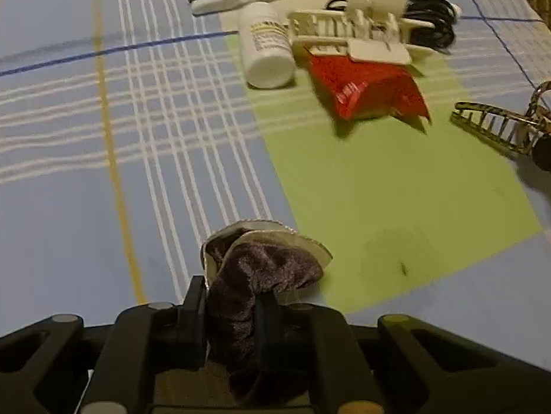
Could you work out how the red packet near 365,88 must move to reach the white plastic clip near 352,35, in terms of the camera's left/right, up/down and forward/back? Use mm.
Answer: left 2; up 31; forward 10
At a 53 mm opening, is the white bottle near 268,53 too wide for the gripper fingers? (Y/N)
Answer: N
Which way, left or right, should the red packet near 365,88 be dragged across the image to reach the white bottle near 268,53?
Answer: left
